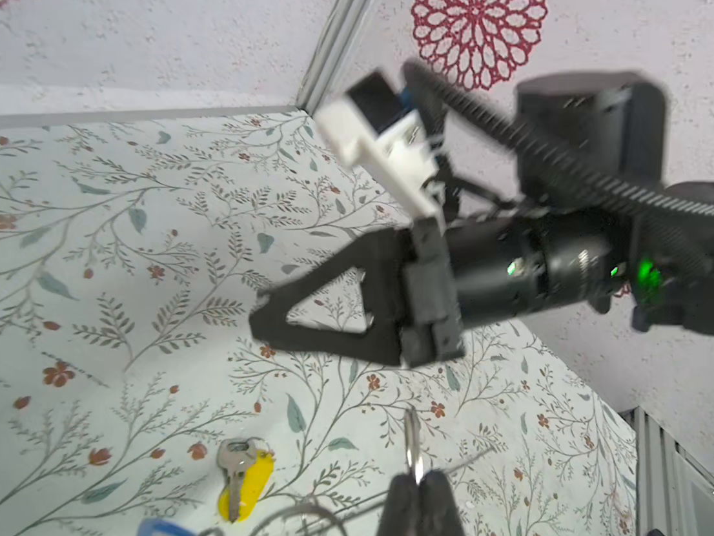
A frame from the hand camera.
- I need to line up with the yellow key tag @ 259,474. How far sideways in mm? Reply in plain English.
- Around 110 mm left.
- Along the gripper's axis, how far is the yellow key tag @ 259,474 ahead of the jaws in mm? Reply in plain English.
- It's 150 mm.
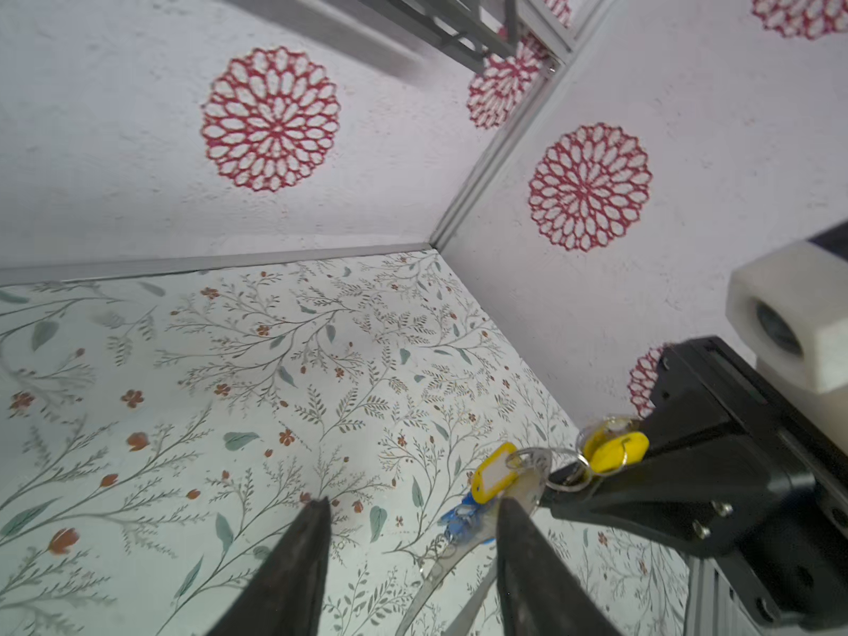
- I need to line up with the yellow tag @ 627,447. How far sideways in mm? Reply in plain English.
- Around 88 mm right.
- Along the gripper's axis, how far is the yellow tag @ 627,447 ahead of the jaws in mm? Reply in plain English.
- It's 43 mm.
